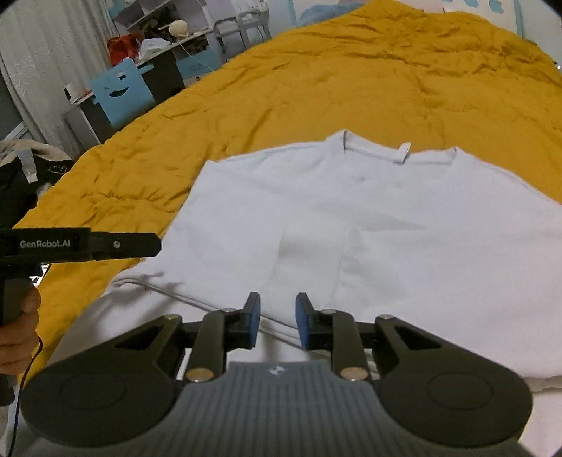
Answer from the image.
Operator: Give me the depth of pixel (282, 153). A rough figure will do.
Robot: 34 centimetres.
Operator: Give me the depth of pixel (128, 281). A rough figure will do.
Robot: 23 centimetres.
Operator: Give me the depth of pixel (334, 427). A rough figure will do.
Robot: 4 centimetres.
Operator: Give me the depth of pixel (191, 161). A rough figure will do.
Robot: 39 centimetres.
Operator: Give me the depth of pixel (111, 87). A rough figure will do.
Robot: 130 centimetres.
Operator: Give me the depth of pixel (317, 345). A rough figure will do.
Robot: 9 centimetres.
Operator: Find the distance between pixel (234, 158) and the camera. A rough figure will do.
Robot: 36 centimetres.
